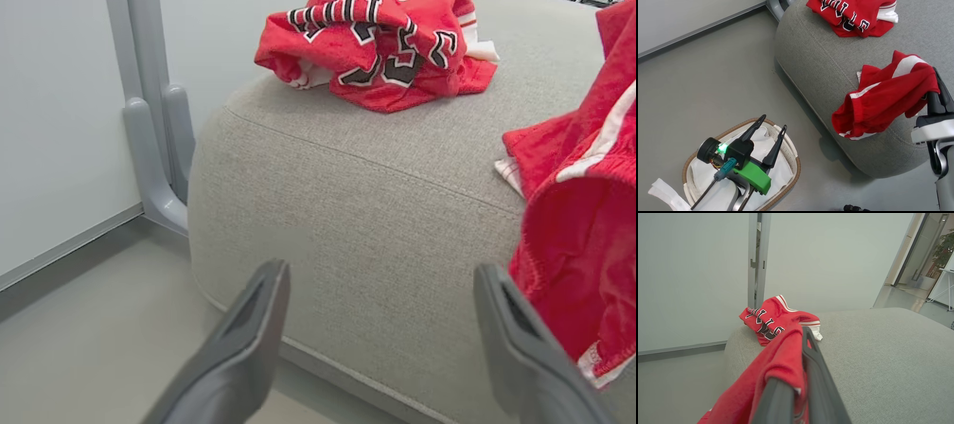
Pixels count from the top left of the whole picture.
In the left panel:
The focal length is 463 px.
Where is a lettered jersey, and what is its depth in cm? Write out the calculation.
Pixel: (373, 44)
Opposite edges: (305, 4), (484, 92)
Size in the image = √((484 - 305)² + (92 - 4)²) = 199 px
Real size ≈ 16.5 cm
Distance = focal length × real size / size in the image = 463 × 16.5 / 199 = 38.4 cm
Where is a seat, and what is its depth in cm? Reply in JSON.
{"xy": [376, 201], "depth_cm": 34.8}
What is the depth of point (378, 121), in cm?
37.3
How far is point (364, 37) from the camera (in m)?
0.352
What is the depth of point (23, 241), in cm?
52.5
